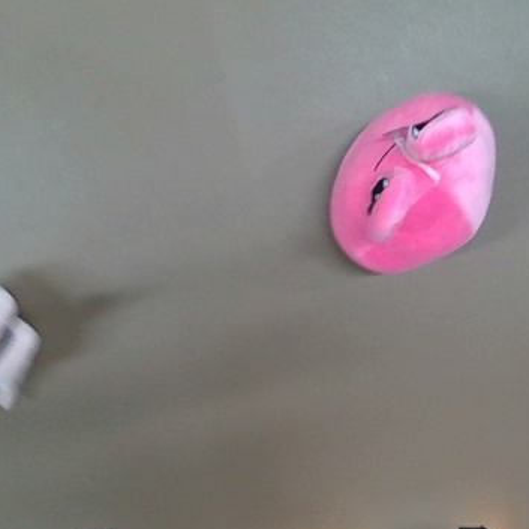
To fix the centring error on the pink toy, should the camera be rotated left or right?
A: left B: right
=> B
Is the pink toy's pixel x-coordinate less than half the image width?
A: no B: yes
=> A
